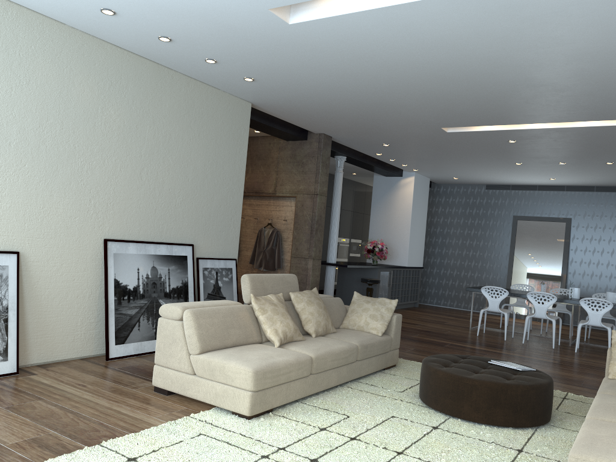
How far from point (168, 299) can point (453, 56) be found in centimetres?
373

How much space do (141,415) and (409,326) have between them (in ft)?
20.3

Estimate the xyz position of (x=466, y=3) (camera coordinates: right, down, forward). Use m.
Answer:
(1.08, -1.56, 3.65)

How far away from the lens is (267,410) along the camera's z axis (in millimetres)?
3851

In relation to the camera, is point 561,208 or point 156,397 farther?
point 561,208

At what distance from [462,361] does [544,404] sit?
772mm

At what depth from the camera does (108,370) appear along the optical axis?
470 centimetres

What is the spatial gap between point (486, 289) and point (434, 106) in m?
3.63

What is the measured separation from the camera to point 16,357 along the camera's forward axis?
4.34 metres

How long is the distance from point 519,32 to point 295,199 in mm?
5086

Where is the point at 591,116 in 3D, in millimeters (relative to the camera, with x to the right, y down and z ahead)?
(3249, -1315, 6123)

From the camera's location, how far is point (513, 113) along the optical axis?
6.28m

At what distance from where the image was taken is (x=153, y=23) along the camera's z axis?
4486mm

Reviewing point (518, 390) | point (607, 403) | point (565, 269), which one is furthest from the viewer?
point (565, 269)

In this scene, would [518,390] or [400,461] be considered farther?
[518,390]

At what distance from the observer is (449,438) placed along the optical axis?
3650mm

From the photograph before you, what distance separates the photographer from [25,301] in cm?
454

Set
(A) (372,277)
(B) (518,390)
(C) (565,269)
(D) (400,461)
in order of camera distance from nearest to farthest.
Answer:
(D) (400,461) → (B) (518,390) → (A) (372,277) → (C) (565,269)

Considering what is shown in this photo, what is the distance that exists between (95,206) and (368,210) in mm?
10471

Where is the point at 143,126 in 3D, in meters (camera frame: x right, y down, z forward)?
(-1.68, -1.07, 5.46)

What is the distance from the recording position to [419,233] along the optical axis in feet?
39.5

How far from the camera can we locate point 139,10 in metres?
4.25
